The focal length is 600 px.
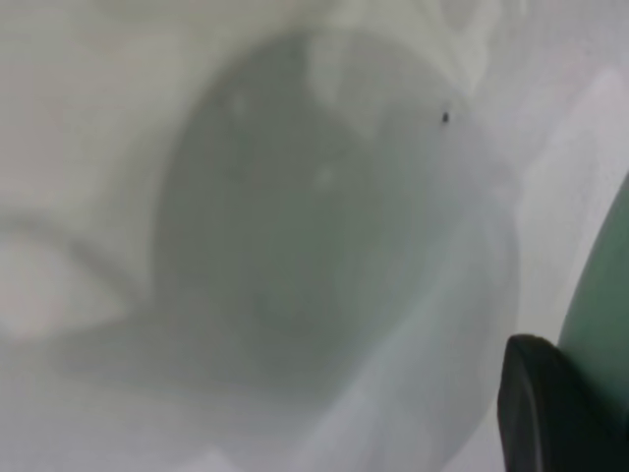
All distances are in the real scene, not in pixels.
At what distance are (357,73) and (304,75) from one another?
0.028m

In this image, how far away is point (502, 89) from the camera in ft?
1.029

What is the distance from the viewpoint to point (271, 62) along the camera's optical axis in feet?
0.712

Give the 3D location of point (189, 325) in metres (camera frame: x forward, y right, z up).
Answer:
(0.194, -0.042, -0.027)

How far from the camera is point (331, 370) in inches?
9.29

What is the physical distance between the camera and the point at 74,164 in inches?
6.71

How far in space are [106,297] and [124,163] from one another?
4.0cm

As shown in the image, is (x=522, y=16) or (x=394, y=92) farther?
(x=522, y=16)

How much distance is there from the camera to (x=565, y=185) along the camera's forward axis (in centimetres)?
35.8

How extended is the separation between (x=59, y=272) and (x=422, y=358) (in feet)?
0.536

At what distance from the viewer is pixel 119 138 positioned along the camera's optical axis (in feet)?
0.589

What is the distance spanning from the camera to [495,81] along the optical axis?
0.309m

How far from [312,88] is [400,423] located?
0.480 ft

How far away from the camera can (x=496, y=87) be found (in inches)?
12.21

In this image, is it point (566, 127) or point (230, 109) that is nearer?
point (230, 109)

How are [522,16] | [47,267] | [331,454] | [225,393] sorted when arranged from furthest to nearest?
1. [522,16]
2. [331,454]
3. [225,393]
4. [47,267]

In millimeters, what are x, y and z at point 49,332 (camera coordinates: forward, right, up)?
(166, -74, -24)

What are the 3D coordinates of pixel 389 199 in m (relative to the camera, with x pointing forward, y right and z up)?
(0.258, 0.029, 0.019)

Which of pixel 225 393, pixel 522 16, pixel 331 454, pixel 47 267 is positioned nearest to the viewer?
pixel 47 267

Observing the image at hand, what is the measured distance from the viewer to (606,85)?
15.44 inches

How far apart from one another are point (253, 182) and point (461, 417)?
0.527 ft

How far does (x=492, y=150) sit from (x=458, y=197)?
0.125 feet
